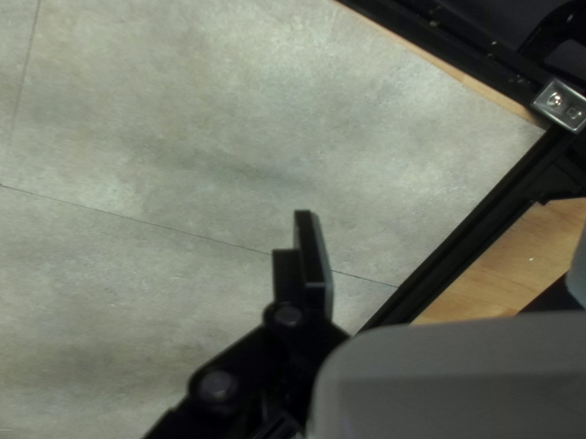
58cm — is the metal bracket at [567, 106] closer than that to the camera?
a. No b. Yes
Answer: b. Yes
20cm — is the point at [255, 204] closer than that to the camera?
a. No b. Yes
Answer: a. No
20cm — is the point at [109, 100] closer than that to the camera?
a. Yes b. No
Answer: b. No
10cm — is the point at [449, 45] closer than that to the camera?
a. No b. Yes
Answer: a. No
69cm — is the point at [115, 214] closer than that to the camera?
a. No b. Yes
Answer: b. Yes
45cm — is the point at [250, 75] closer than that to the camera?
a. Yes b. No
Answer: a. Yes
